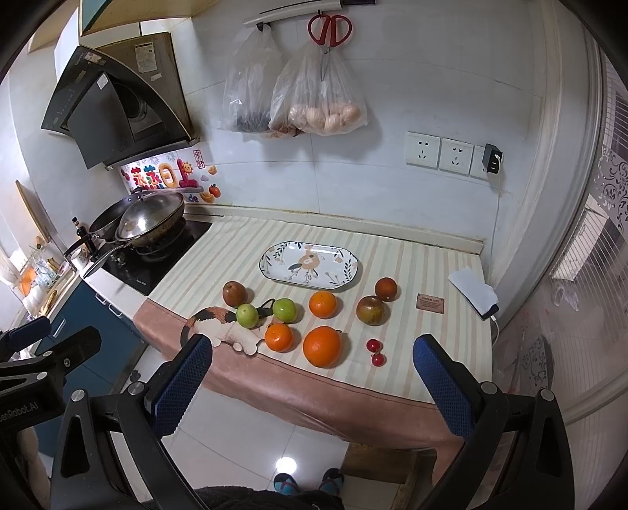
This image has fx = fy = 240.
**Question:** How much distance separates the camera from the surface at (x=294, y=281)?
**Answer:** 0.644 m.

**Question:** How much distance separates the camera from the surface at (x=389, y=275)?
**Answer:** 0.629 m.

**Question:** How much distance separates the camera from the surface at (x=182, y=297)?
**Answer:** 0.651 m.

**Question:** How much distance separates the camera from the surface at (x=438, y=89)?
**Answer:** 0.392 m.

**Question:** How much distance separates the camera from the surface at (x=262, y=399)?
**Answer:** 0.467 m.

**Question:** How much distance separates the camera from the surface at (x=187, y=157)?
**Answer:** 0.806 m.

